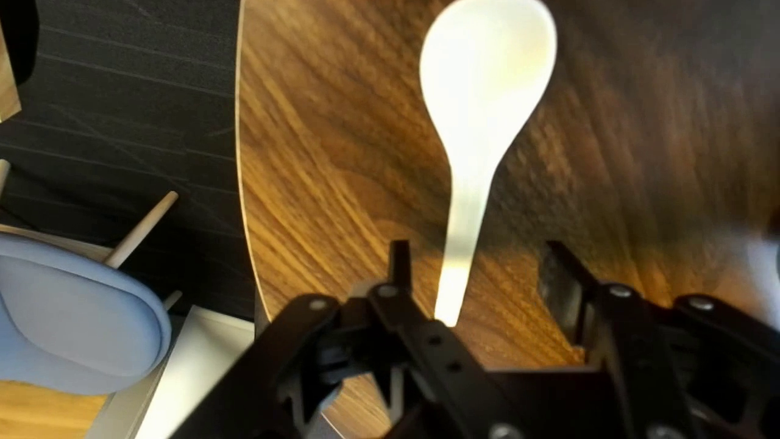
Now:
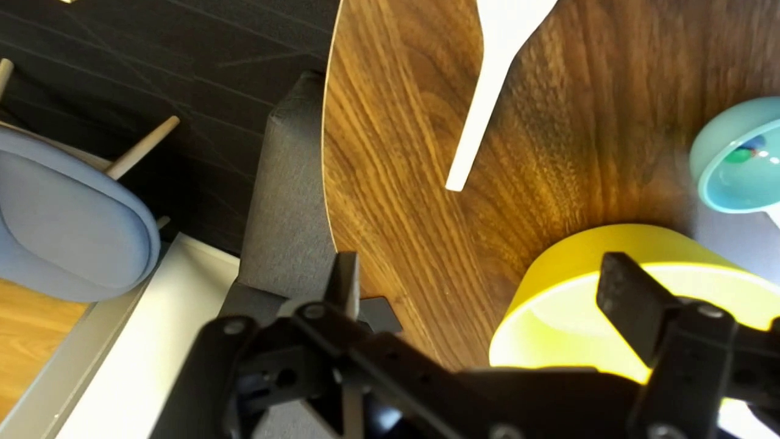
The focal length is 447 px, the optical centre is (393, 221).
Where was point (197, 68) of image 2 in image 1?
[187, 142]
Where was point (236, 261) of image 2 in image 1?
[251, 326]
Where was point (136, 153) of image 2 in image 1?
[136, 235]
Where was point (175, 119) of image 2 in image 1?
[173, 194]
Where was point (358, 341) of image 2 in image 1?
on the gripper
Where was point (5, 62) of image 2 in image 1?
[2, 162]
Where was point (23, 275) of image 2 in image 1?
[37, 374]
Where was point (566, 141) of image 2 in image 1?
[588, 255]
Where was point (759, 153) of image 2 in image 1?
out of view
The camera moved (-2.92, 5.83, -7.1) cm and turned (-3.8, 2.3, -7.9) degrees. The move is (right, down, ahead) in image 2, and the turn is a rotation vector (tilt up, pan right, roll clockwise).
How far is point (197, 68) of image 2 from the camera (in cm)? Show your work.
Match in image 1: (187, 142)
Lens distortion: small
Without the rotation = (187, 142) rotated by (3.8, -2.3, 7.9) degrees = (177, 79)
Parallax in x = 177 − 197 = -20 px
Pixels from centre = 177 − 393 = -216 px
Depth = (focal length × move right − pixels from centre × move ahead) ÷ parallax = (447 × (-2.92) − (-216) × (-7.1)) ÷ (-20) = (-1305.24 − 1533.6) ÷ (-20) = -2838.84 ÷ (-20) = 141.9 cm
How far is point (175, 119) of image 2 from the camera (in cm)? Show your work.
Match in image 1: (173, 194)
Lens distortion: small
Without the rotation = (173, 194) rotated by (3.8, -2.3, 7.9) degrees = (156, 131)
Parallax in x = 156 − 175 = -19 px
Pixels from centre = 156 − 393 = -237 px
Depth = (focal length × move right − pixels from centre × move ahead) ÷ parallax = (447 × (-2.92) − (-237) × (-7.1)) ÷ (-19) = (-1305.24 − 1682.7) ÷ (-19) = -2987.94 ÷ (-19) = 157.3 cm
